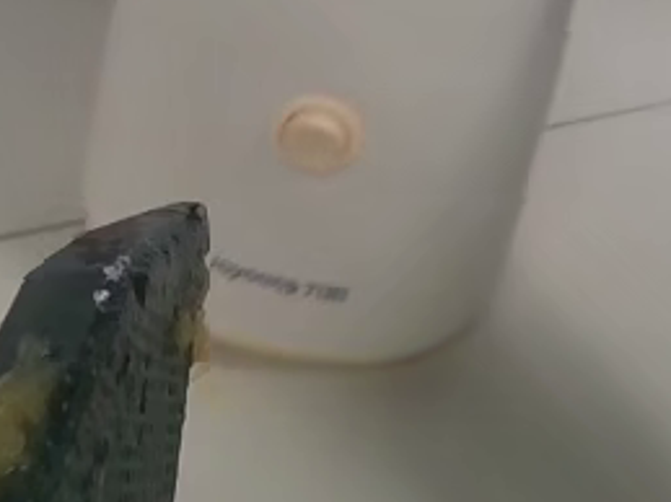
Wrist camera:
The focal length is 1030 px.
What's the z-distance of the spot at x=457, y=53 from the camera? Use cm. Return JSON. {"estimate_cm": 23.7}
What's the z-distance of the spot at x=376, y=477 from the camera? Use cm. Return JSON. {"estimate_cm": 26.6}
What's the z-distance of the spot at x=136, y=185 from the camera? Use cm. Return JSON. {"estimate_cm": 29.5}
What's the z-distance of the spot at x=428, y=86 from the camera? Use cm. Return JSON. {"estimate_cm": 24.1}
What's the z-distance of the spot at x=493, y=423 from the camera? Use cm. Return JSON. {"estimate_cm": 29.1}
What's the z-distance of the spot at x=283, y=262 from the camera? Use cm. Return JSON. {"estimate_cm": 27.3}
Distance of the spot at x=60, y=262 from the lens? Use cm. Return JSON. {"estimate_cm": 8.4}
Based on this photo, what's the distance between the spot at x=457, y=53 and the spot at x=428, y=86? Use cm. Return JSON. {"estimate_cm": 1.1}
